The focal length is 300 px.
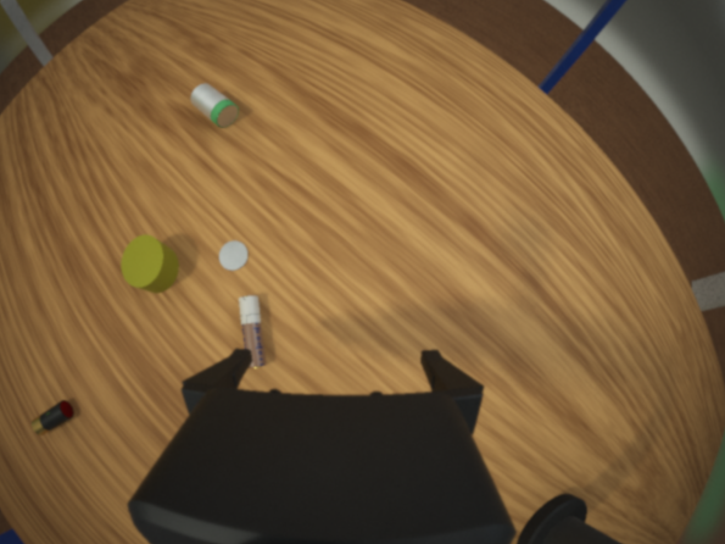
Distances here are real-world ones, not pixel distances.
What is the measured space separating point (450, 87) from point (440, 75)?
0.073ft

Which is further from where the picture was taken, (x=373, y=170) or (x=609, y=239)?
(x=609, y=239)

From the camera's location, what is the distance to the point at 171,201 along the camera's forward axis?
0.22m

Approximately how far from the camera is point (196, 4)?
11.21 inches

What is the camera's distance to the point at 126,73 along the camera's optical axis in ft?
0.79

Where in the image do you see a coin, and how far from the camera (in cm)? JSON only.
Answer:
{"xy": [233, 255], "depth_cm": 21.5}

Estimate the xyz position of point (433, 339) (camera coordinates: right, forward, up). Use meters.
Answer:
(0.055, 0.225, -0.053)

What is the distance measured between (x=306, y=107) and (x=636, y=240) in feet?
1.50

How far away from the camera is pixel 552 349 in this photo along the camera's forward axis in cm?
23.9

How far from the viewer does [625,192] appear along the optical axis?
1.024 feet

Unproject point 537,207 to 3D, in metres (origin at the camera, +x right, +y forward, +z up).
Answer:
(0.183, 0.270, 0.065)

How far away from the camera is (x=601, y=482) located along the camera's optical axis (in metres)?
0.21

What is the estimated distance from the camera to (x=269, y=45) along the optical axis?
0.894 feet

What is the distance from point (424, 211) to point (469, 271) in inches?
2.50

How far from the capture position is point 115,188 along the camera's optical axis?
8.32 inches

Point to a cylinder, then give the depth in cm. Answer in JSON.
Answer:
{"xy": [149, 265], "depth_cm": 17.8}

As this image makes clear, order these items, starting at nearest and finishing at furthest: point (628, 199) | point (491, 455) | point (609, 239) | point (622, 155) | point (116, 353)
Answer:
point (116, 353) < point (491, 455) < point (609, 239) < point (628, 199) < point (622, 155)

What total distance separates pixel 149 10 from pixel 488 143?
0.59 metres

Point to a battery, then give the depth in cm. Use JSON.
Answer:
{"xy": [252, 329], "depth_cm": 19.4}

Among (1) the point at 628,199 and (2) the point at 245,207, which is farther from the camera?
(1) the point at 628,199
